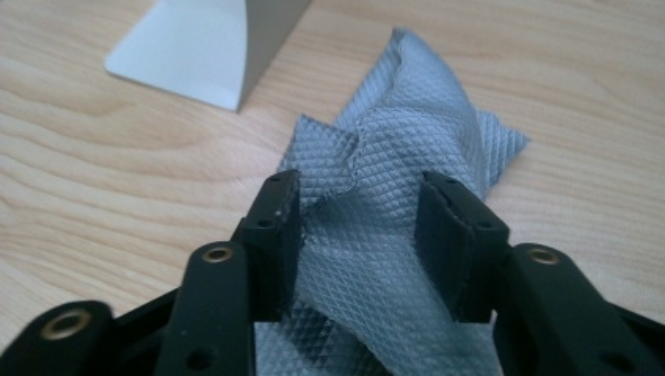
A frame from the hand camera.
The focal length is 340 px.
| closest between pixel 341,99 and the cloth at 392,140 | cloth at 392,140 |
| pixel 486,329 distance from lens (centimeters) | 9.1 |
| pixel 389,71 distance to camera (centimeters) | 15.6 |
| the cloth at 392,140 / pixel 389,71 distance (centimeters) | 6.0 |
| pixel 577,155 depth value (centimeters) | 14.7 |
